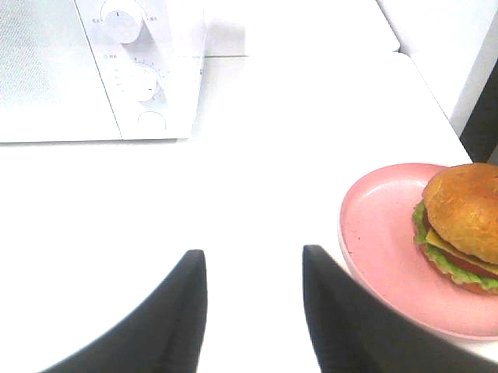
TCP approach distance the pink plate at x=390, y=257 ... 24 centimetres.
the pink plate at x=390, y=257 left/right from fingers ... 15 centimetres right.
